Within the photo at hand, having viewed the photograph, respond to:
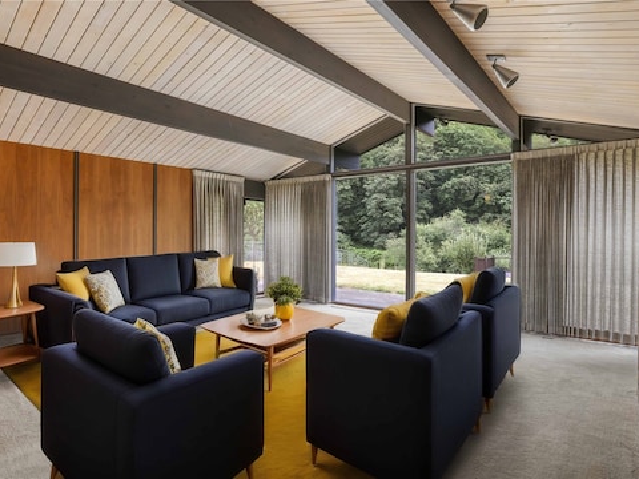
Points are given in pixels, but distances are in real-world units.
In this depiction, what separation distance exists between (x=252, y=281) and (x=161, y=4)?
329cm

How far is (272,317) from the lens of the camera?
354 centimetres

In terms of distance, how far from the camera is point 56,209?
4.62m

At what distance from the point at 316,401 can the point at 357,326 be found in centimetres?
291

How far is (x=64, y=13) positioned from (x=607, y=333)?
5.91 metres

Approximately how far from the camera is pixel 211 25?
3221 mm

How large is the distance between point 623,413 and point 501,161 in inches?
122

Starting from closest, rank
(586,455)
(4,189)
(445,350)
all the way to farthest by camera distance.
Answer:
(445,350), (586,455), (4,189)

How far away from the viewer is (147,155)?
5.33 metres

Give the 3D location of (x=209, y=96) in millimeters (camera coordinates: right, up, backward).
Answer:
(-1229, 1597, -4205)

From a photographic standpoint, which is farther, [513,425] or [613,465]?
[513,425]

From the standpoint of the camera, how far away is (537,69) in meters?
3.02

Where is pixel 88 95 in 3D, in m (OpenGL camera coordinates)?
(-2.07, 1.29, -3.35)

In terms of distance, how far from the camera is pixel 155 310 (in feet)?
13.1

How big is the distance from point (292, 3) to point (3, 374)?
375 cm

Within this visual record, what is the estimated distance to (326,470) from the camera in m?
1.98

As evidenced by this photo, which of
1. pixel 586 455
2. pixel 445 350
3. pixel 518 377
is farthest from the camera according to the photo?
pixel 518 377

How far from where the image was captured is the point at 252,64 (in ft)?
12.7

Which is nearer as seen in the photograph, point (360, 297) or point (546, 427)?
point (546, 427)

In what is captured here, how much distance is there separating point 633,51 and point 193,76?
11.7 feet

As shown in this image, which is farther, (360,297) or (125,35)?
(360,297)

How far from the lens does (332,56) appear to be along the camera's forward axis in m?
3.56

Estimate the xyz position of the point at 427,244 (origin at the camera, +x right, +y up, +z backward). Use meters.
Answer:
(2.17, -0.09, -7.60)
